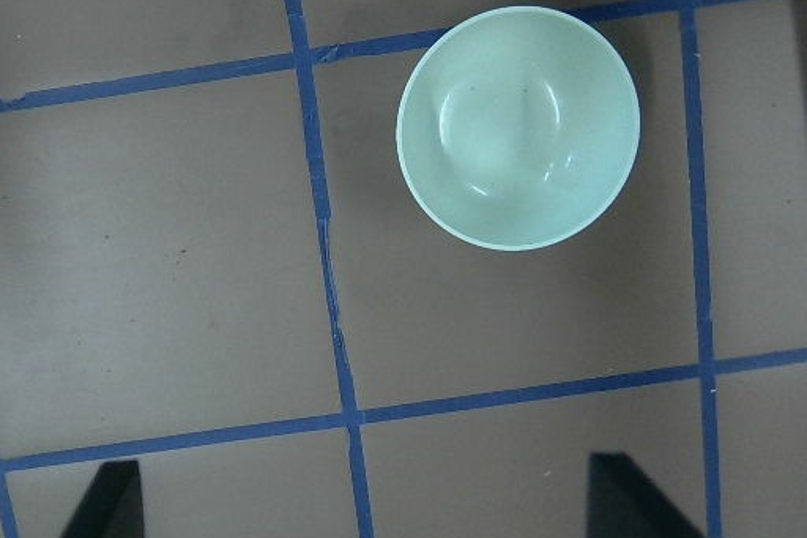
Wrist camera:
* **depth at the green bowl at (x=517, y=117) (cm):** 45.7
* **the green bowl at (x=517, y=117) span across (cm):** 13.4
